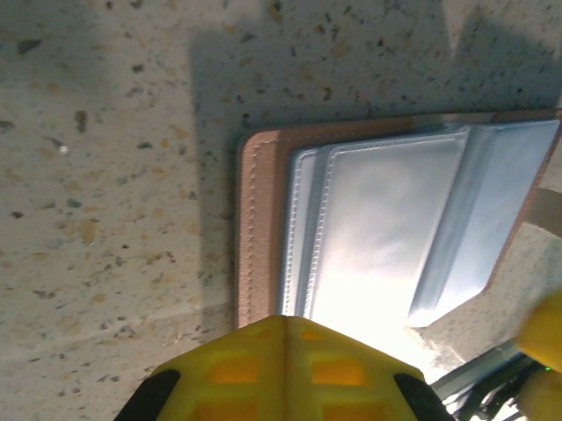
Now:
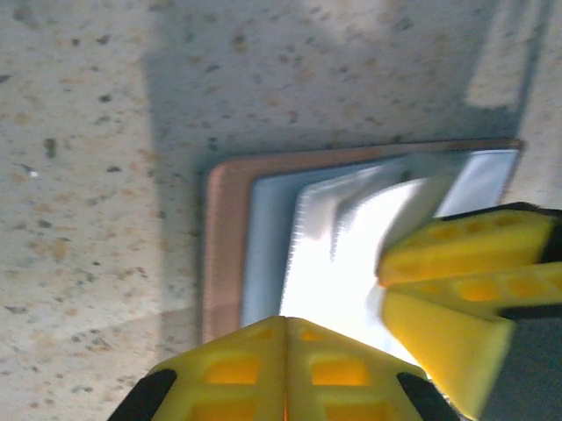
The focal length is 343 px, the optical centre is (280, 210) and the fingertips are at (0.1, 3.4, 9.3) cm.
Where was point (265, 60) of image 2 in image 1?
[301, 31]
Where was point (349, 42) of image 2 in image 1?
[388, 12]
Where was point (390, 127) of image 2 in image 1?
[422, 106]
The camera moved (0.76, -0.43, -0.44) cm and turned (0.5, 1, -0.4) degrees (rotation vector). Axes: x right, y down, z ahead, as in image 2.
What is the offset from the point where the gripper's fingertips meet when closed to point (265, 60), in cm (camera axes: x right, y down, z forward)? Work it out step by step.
In image 1: (301, 31)
Lens distortion: small
With the camera's turn undone = (301, 31) rotated by (-0.5, -1, 0.4) degrees = (296, 35)
Disparity in x = 296 - 265 = 31 px
Pixels from centre = 296 - 280 = 16 px
Depth = (focal length × move right - pixels from centre × move ahead) / disparity = (343 × 0.76 - 16 × (-0.44)) / 31 = (260.68 - (-7.04)) / 31 = 267.72 / 31 = 8.6 cm
Right of the camera = (x - centre x) × depth / focal length = (265 - 280) × 8.6 / 343 = -0.4 cm
Down from the camera = (y - centre y) × depth / focal length = (60 - 210) × 8.6 / 343 = -3.8 cm
From the fingertips = (right, down, depth) - fingertips = (-0.4, -3.8, 8.6) - (0.1, 3.4, 9.3) = (-0.5, -7.2, -0.7) cm
Would the fingertips close on that exact spot? no
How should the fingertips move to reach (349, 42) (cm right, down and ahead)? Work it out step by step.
In image 1: (388, 12)
Lens distortion: small
With the camera's turn undone = (388, 12) rotated by (-0.5, -1, 0.4) degrees = (382, 18)
Disparity in x = 382 - 349 = 33 px
Pixels from centre = 382 - 280 = 102 px
Depth = (focal length × move right - pixels from centre × move ahead) / disparity = (343 × 0.76 - 102 × (-0.44)) / 33 = (260.68 - (-44.88)) / 33 = 305.56 / 33 = 9.3 cm
Right of the camera = (x - centre x) × depth / focal length = (349 - 280) × 9.3 / 343 = 1.9 cm
Down from the camera = (y - centre y) × depth / focal length = (42 - 210) × 9.3 / 343 = -4.6 cm
From the fingertips = (right, down, depth) - fingertips = (1.9, -4.6, 9.3) - (0.1, 3.4, 9.3) = (1.8, -8.0, 0.0) cm
Would the fingertips close on that exact spot? no
